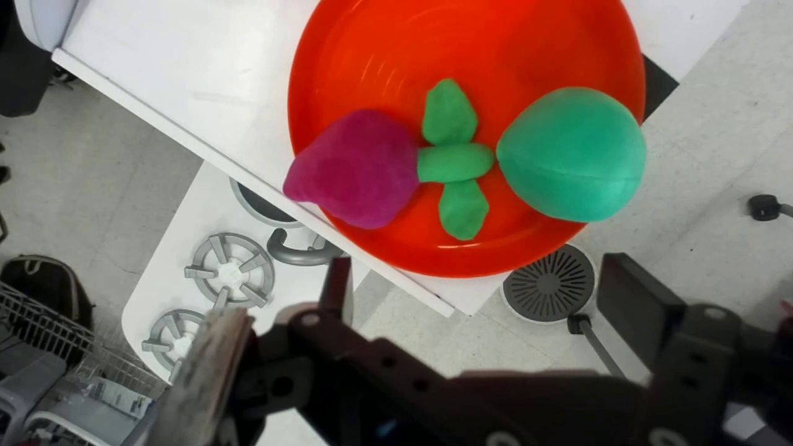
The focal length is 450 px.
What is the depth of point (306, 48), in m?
0.24
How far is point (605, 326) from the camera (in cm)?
119.5
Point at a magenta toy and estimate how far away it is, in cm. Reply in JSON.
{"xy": [366, 173], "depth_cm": 22.4}
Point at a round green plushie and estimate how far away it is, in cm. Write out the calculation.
Position in the image: (573, 154)
Endpoints: (527, 107), (624, 204)
Span in pixels = sqrt((624 - 527)**2 + (204 - 107)**2) = 137 px
True span ~ 6.4 cm
Depth = focal length * true span / span in pixels = 450 * 6.4 / 137 = 21.0 cm
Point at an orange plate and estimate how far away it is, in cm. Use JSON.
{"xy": [458, 43], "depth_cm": 24.1}
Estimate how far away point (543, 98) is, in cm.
22.1
